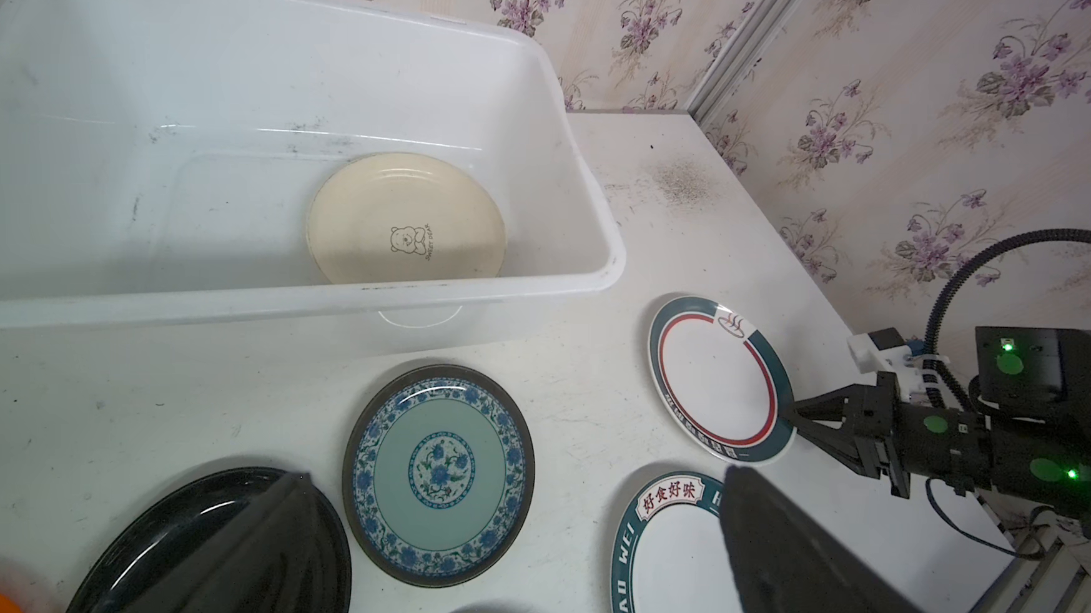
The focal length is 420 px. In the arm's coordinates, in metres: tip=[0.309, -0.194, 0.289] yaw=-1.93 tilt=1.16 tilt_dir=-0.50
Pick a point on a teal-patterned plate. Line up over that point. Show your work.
Teal-patterned plate: at (440, 472)
Going straight down, the gripper lands at: (412, 569)
Offset right in the image ≈ 0.014 m
Offset up in the image ≈ 0.061 m
Image right, in the arm's axes = (cos(yaw), sin(yaw)) = (cos(-1.93), sin(-1.93)) = (-0.352, -0.936)
Image up, in the arm's axes = (-sin(yaw), cos(yaw)) = (0.936, -0.352)
Move = offset right * image right + offset up * image up = 0.014 * (-0.352, -0.936) + 0.061 * (0.936, -0.352) = (0.052, -0.035) m
Goal = tip + move = (0.309, -0.194) + (0.052, -0.035) = (0.361, -0.229) m
Length of the move = sqrt(0.052^2 + (-0.035)^2) = 0.063 m
Lined up before moving (within 0.02 m)? 0.063 >= 0.02, so no
